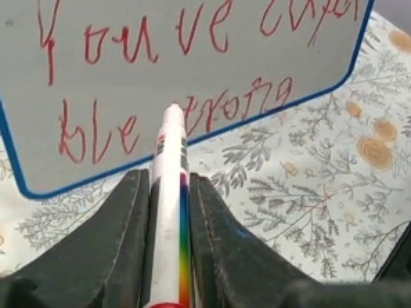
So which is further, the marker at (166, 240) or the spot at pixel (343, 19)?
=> It's the spot at pixel (343, 19).
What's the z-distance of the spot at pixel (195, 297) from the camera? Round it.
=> Roughly 10 centimetres.
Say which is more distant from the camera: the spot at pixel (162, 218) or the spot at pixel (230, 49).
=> The spot at pixel (230, 49) is further.
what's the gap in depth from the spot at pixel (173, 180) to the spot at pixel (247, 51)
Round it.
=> It's 25 centimetres deeper.
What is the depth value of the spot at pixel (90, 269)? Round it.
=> Close to 8 centimetres.
